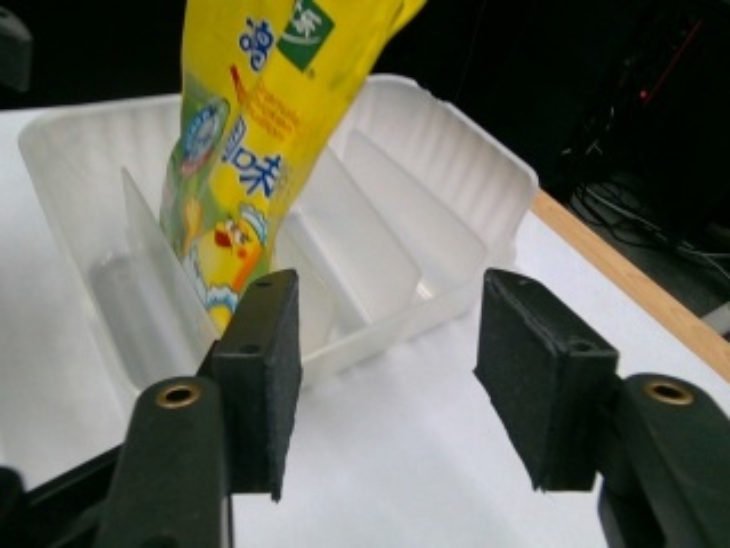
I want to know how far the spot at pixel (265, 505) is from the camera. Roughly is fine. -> Somewhere near 22 cm.
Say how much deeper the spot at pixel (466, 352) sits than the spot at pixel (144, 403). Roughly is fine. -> 24 cm farther.
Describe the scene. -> A bright yellow package with a cartoon bird on it stands in a translucent plastic tray with dividers. The tray sits on a white table with a wood-coloured edge, and two black gripper fingers are in the foreground. The background is dark, with some cables at the right.
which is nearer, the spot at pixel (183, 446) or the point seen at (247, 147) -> The nearer one is the spot at pixel (183, 446).
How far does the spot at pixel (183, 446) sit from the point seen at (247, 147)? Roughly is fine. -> Close to 14 cm.
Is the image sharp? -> No, it is somewhat soft and low in resolution.
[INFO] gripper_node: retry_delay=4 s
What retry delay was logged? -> 4 s
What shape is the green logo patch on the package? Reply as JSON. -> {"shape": "roughly square"}
